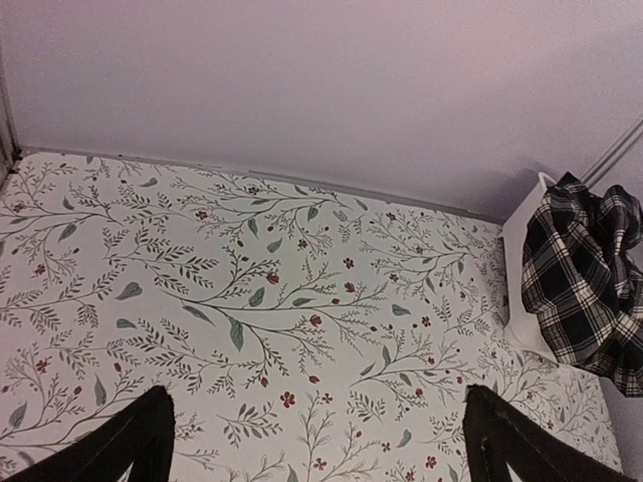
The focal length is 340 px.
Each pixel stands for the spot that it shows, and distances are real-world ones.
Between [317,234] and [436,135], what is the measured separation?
0.259 meters

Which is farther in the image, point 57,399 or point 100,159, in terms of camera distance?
point 100,159

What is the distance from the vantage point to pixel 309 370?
36.7 cm

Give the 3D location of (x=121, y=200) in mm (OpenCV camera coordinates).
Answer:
(-261, -48, 401)

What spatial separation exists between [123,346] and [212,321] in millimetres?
104

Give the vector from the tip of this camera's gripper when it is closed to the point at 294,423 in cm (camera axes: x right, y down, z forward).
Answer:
(-2.5, 14.4, 23.0)

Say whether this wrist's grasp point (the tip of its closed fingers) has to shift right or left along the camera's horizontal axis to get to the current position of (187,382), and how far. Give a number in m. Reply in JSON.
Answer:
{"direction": "left", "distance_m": 0.133}

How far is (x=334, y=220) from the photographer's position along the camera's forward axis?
1.717 feet

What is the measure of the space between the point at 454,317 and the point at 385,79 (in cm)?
36.9

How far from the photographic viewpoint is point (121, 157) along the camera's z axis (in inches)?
17.70

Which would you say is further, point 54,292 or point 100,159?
point 100,159

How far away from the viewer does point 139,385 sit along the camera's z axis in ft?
0.941

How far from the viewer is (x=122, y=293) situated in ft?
1.094

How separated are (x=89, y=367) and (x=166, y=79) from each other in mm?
351

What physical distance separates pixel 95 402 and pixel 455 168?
64.9cm

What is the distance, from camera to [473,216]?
0.692 meters

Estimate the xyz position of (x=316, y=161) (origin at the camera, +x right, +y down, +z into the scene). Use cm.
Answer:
(-0.2, -12.1, 54.1)

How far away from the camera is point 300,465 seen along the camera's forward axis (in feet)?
0.972

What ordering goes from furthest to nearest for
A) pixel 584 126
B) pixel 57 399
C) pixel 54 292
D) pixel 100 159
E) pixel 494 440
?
pixel 584 126 > pixel 100 159 > pixel 54 292 > pixel 57 399 > pixel 494 440

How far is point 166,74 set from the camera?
1.230ft

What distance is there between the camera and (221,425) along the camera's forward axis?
0.969 ft

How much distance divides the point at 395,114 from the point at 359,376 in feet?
1.216

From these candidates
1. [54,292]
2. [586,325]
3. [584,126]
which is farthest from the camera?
[584,126]

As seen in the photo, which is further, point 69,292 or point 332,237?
point 332,237

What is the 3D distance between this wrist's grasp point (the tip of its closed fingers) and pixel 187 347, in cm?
28.1

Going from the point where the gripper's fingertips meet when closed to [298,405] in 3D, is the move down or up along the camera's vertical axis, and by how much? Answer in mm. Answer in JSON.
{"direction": "down", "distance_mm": 129}

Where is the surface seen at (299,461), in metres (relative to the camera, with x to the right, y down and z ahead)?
(-0.019, 0.230, 0.299)
